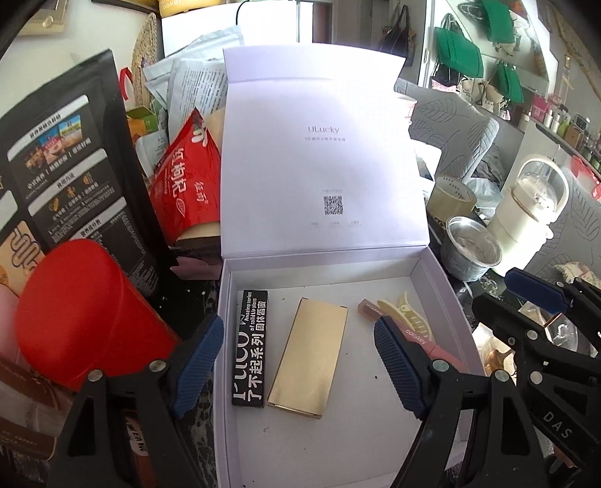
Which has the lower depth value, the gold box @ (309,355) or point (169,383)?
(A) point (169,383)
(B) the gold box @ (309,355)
(A) point (169,383)
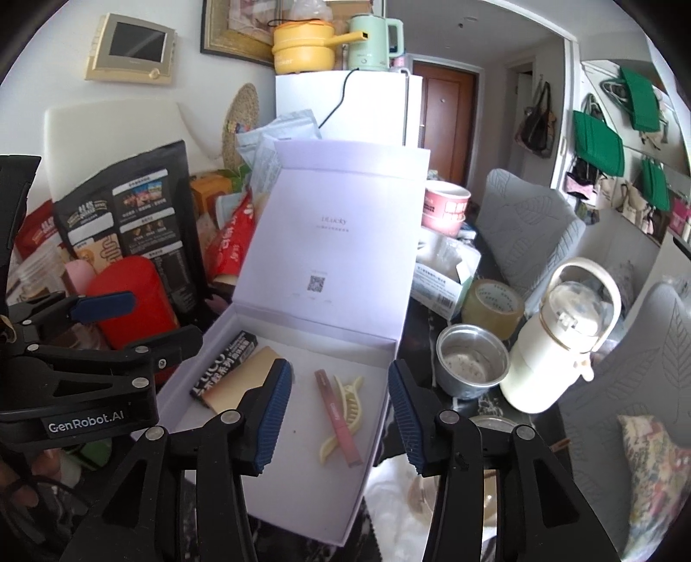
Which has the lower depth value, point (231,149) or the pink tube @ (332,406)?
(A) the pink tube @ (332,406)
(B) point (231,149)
(A) the pink tube @ (332,406)
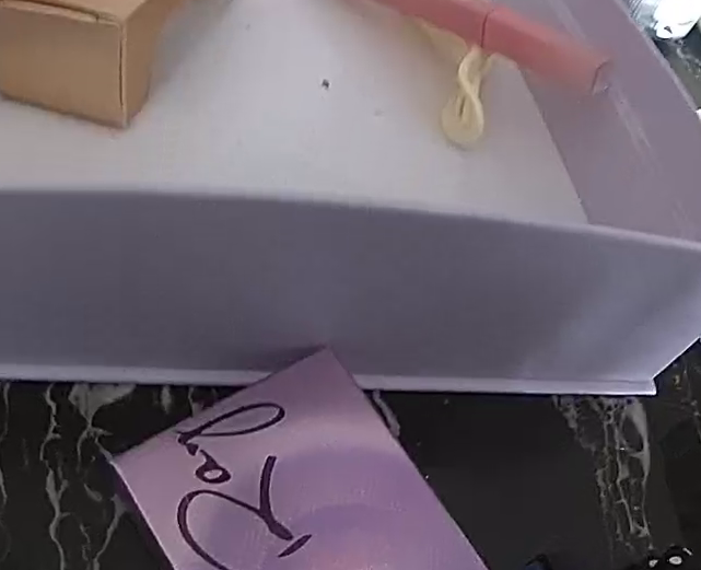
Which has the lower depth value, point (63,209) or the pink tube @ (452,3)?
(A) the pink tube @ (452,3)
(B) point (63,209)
(B) point (63,209)
